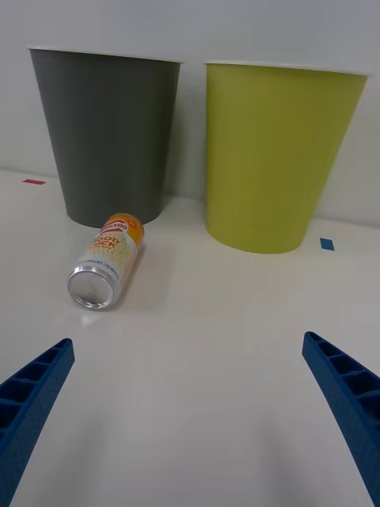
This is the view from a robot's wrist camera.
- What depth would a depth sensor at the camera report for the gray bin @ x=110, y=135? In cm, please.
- 39.3 cm
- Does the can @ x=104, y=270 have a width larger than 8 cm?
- no
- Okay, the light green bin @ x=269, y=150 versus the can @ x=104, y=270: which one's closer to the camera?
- the can
